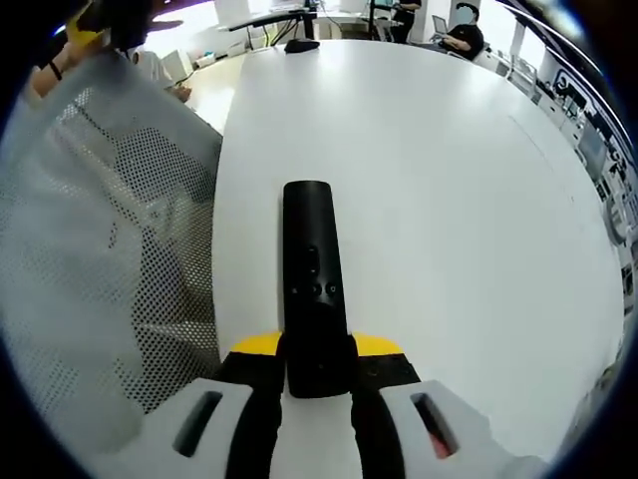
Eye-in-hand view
* **point (322, 195) to the black remote control at pixel (312, 284) straight line:** 65 mm.
* **Euclidean distance point (337, 216) to the white table at pixel (449, 200):** 111 mm.
* **farther from viewpoint point (292, 65) vs the white table at pixel (449, 200):** Point (292, 65).
* **range offset point (337, 216) behind point (377, 361):** 91 mm.
* **shallower of the black remote control at pixel (312, 284) and point (397, 69):** The black remote control at pixel (312, 284).
* **point (414, 311) range from camera:** 132 mm.
* **depth reading for point (220, 325):** 134 mm.
* **distance from camera to point (322, 195):** 150 mm.
